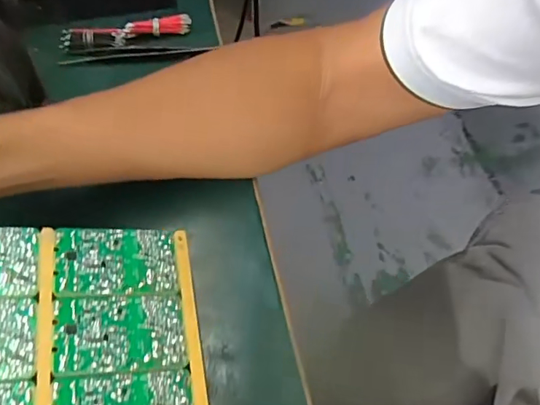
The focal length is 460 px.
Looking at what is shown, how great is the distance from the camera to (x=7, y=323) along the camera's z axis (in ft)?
0.620

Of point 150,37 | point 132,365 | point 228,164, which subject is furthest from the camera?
point 150,37

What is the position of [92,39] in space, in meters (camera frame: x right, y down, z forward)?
(-0.144, -0.132, 0.361)

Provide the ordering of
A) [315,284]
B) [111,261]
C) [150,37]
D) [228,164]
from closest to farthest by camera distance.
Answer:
[111,261] < [228,164] < [150,37] < [315,284]

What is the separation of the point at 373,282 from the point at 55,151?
39.64 inches

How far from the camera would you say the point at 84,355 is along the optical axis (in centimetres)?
19.6

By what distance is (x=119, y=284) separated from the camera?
221 mm

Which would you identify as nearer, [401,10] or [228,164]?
[401,10]

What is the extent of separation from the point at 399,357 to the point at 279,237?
0.731m

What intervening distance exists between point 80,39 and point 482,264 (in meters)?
0.401

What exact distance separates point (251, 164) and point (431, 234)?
39.34 inches

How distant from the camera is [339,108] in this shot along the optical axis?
30.4 cm

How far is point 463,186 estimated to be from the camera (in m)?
1.241

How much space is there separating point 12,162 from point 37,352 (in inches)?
3.85

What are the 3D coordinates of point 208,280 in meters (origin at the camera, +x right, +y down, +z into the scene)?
(-0.038, 0.047, 0.276)

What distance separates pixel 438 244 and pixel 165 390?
1.101 meters

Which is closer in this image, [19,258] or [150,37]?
[19,258]

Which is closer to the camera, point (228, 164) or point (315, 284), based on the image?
point (228, 164)

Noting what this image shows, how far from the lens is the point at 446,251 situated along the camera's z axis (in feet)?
3.958

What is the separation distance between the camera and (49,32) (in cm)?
38.3

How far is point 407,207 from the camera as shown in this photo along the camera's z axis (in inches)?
48.08

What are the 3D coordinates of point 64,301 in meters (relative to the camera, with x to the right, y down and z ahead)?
(-0.098, 0.047, 0.205)

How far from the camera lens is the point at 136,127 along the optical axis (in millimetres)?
254
